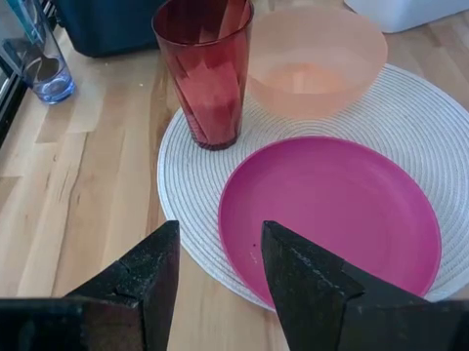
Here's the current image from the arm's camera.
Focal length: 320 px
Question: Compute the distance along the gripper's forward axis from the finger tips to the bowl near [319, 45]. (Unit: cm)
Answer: ~37.9 centimetres

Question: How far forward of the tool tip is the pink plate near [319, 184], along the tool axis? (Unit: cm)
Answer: ~21.9 centimetres

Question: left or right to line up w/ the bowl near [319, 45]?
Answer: Right

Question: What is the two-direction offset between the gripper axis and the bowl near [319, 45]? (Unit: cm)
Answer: Right: 16.4 centimetres, up: 8.1 centimetres

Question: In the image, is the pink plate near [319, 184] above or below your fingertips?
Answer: Above

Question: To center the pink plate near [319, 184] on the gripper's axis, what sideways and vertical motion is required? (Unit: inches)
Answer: Right: 4.9 inches, down: 2.6 inches

